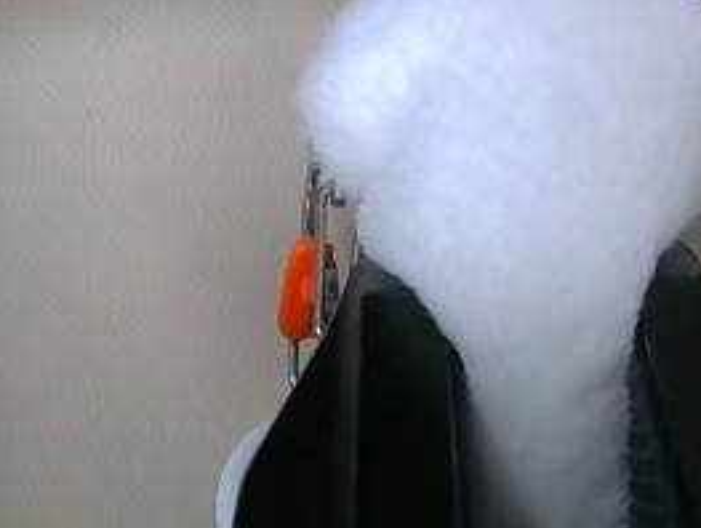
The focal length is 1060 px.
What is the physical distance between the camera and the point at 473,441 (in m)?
0.071

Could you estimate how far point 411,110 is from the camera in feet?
0.246

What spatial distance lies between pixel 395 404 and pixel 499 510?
0.013 m

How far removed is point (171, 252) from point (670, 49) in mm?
69

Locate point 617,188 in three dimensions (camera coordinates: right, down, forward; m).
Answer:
(0.018, -0.005, 0.072)

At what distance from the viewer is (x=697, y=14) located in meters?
0.078

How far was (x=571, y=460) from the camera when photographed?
70mm

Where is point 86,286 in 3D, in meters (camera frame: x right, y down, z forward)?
(-0.031, 0.002, 0.126)

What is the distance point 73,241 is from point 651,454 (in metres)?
0.081

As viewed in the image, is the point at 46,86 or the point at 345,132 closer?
the point at 345,132

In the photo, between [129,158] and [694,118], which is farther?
[129,158]

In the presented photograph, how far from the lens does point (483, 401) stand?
7.0cm

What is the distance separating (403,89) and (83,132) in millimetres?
62

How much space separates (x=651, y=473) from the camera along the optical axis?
0.065 meters

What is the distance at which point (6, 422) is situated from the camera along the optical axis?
12.6cm

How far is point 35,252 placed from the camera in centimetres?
12.6

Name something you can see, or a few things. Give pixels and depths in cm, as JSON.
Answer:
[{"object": "white fluffy pompom", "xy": [518, 126], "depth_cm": 7.1}]
